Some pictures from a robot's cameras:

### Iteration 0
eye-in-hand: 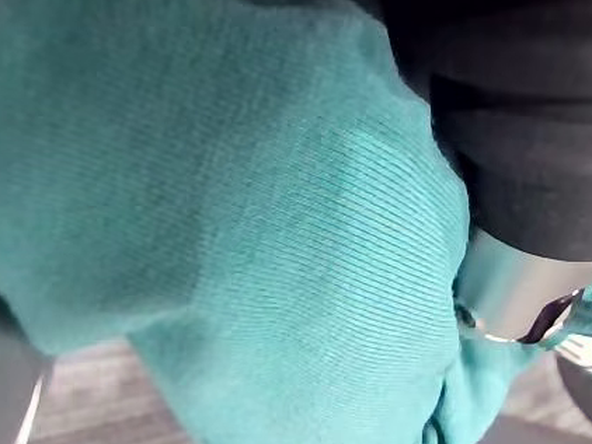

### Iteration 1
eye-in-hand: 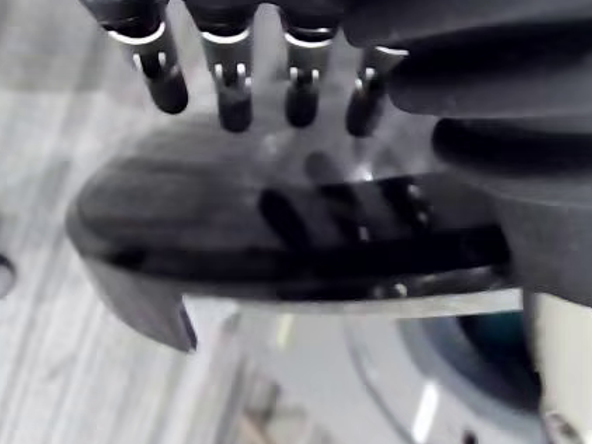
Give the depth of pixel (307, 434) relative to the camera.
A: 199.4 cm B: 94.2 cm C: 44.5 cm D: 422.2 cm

B: 94.2 cm

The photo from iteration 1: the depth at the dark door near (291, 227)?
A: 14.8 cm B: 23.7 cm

A: 14.8 cm

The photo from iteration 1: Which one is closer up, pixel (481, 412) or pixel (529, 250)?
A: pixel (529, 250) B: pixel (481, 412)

A: pixel (529, 250)

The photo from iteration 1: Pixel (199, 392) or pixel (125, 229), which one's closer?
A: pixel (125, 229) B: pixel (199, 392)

A: pixel (125, 229)

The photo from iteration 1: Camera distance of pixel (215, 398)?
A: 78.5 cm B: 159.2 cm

A: 78.5 cm

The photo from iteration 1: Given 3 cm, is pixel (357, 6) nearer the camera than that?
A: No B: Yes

A: No

